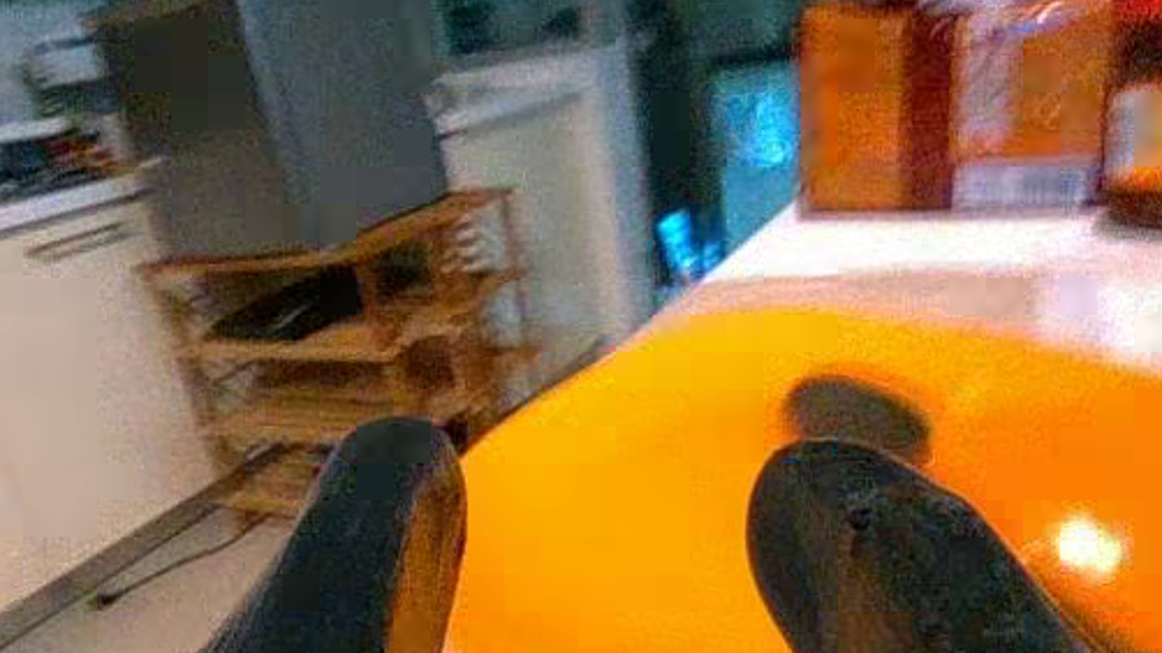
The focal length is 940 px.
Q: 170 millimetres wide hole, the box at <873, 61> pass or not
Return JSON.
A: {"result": true}
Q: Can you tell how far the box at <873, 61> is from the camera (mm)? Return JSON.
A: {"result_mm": 518}
